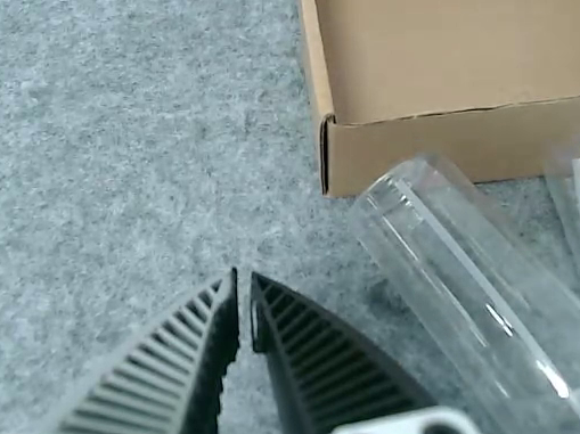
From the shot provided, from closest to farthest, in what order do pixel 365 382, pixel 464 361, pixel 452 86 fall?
pixel 365 382
pixel 464 361
pixel 452 86

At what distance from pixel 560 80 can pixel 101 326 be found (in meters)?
0.219

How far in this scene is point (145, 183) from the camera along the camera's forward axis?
221 millimetres

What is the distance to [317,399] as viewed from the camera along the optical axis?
0.088m

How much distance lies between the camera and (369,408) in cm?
8.5

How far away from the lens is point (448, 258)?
0.577 ft

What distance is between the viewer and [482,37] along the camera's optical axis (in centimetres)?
24.3

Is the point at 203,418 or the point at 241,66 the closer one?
the point at 203,418

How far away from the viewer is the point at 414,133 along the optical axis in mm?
167

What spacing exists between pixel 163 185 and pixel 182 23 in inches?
3.84

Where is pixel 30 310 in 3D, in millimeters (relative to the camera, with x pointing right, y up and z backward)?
(-100, -36, -201)

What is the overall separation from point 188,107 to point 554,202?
16.0 centimetres

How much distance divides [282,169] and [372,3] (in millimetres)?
108

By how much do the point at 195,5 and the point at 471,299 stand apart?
0.204 metres

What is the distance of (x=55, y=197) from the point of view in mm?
223

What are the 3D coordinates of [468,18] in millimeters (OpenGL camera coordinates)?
(88, 97, -249)

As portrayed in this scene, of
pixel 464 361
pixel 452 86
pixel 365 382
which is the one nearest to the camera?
pixel 365 382

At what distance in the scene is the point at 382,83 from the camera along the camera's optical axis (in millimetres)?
237

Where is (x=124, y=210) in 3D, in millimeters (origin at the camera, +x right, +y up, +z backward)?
(-69, 3, -216)

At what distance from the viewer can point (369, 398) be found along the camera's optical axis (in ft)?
0.289

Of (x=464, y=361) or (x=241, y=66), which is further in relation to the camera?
(x=241, y=66)

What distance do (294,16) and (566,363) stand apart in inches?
7.77

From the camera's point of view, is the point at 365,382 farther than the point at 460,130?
No
